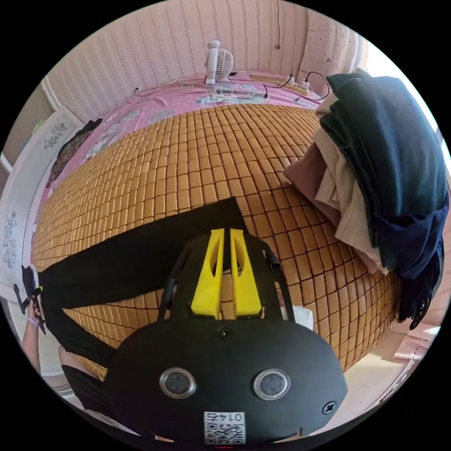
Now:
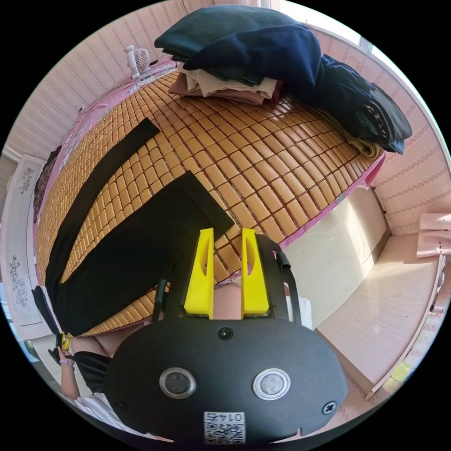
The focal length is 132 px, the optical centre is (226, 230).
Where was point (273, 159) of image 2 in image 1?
[344, 345]
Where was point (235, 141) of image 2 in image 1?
[332, 324]
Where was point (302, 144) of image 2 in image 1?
[368, 326]
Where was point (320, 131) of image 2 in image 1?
[385, 303]
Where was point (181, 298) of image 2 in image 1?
on the gripper
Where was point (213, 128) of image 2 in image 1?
[323, 298]
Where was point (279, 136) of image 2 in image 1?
[361, 319]
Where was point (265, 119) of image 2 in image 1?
[363, 292]
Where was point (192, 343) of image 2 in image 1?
on the gripper
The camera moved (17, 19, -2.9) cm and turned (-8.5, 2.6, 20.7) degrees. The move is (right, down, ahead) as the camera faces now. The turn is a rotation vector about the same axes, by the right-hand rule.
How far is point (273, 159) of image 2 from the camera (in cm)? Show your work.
Match in image 1: (344, 345)
Lens distortion: too large to triangulate
Estimated depth ≈ 16.5 cm
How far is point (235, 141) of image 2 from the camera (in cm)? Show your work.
Match in image 1: (332, 324)
Lens distortion: too large to triangulate
Estimated depth ≈ 17.5 cm
